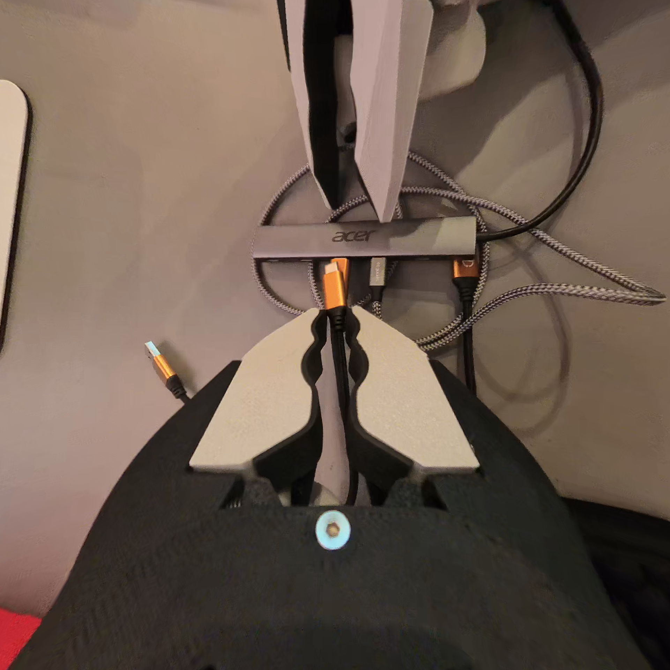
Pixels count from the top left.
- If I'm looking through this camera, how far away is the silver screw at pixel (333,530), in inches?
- 2.0 inches, roughly.
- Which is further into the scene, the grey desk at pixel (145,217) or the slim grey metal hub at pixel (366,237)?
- The grey desk is the more distant one.
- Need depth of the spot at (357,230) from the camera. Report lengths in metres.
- Close to 0.152 metres.
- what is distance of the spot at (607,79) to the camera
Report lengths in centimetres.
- The depth is 14.3 centimetres.
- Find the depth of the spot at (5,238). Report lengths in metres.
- Around 0.213 metres.
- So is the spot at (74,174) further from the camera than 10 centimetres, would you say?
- yep
